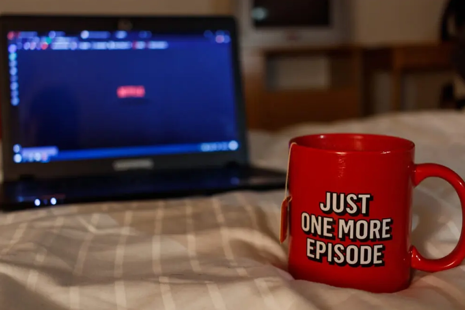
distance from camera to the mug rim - 471 millimeters
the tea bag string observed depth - 497 millimeters
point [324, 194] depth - 477 millimeters
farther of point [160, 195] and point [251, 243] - point [160, 195]
